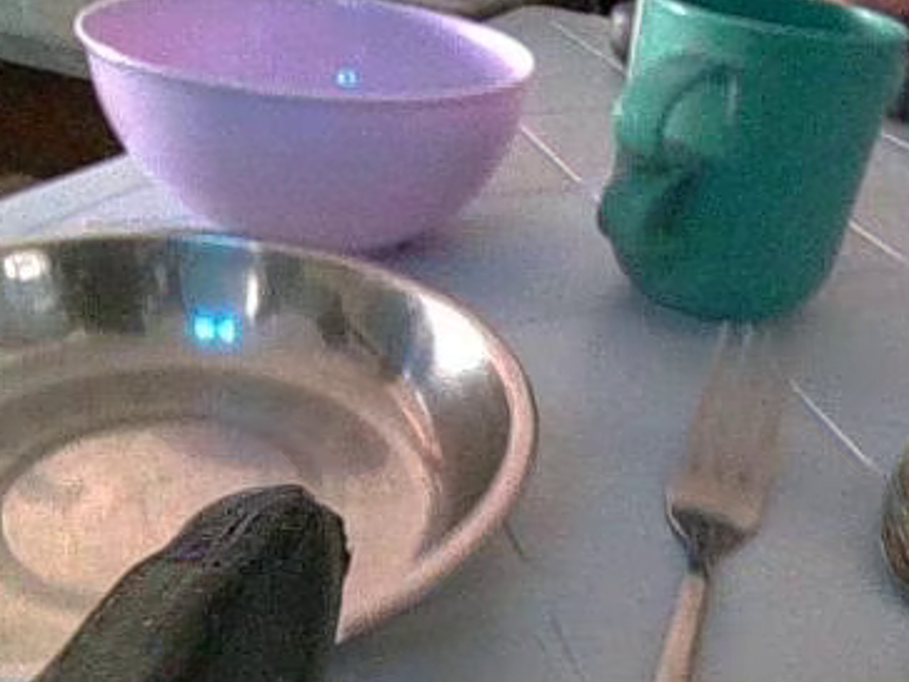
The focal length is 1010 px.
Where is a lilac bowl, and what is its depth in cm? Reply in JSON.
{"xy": [303, 118], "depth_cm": 26.9}
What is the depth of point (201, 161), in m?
0.287
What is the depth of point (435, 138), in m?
0.289
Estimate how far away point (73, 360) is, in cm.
25.2
